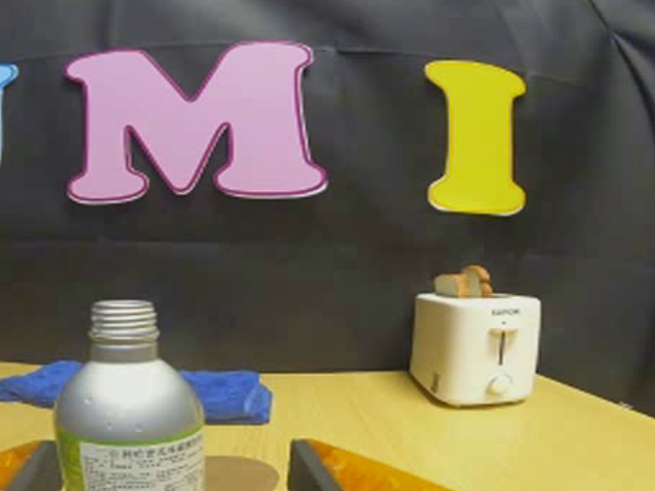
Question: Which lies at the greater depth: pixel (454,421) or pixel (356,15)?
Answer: Pixel (356,15).

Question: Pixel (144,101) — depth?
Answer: 0.651 m.

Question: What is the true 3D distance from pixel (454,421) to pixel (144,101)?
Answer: 0.641 m.

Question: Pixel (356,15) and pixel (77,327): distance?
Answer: 0.746 m.

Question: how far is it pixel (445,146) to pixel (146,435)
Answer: 0.676 m.

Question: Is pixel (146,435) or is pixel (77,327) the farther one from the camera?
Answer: Pixel (77,327).

